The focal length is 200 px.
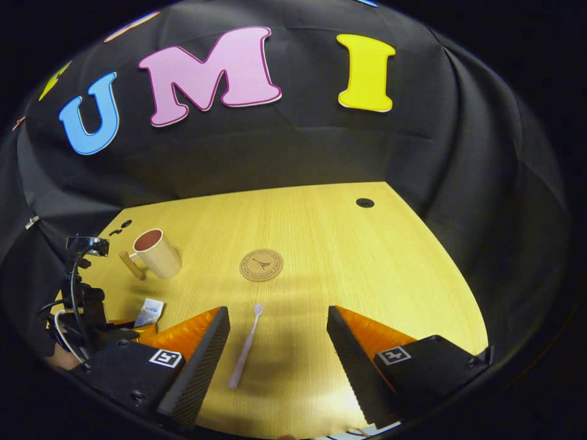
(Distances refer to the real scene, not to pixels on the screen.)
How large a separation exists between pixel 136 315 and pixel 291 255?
1.191 ft

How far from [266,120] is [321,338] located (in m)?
0.553

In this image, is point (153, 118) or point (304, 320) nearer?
point (304, 320)

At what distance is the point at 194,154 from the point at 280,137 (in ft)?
0.841

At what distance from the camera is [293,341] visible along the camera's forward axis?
241 mm

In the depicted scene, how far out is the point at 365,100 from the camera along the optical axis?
16.76 inches

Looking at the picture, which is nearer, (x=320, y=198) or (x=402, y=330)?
(x=402, y=330)

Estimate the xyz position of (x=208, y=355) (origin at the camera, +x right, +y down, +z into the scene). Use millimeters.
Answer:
(-44, 85, 76)

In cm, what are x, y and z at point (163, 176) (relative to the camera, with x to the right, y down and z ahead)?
(-41.9, -16.8, 52.8)

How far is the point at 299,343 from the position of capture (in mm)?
238

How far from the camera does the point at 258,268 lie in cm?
37.2

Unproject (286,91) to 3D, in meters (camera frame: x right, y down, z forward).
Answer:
(-0.005, -0.371, 0.400)

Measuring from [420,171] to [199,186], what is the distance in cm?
76.8

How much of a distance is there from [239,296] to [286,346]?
132 millimetres

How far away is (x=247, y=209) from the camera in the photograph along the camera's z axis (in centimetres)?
55.2

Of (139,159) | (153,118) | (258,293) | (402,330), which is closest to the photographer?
(402,330)

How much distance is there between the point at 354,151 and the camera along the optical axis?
55.5 cm

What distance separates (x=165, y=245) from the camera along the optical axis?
0.324m

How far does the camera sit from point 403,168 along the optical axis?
59.4 centimetres

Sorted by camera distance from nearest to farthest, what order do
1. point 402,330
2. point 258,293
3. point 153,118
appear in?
point 402,330 → point 258,293 → point 153,118

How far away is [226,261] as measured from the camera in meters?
0.391

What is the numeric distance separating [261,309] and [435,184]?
2.362 feet

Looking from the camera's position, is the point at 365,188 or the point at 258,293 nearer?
the point at 258,293
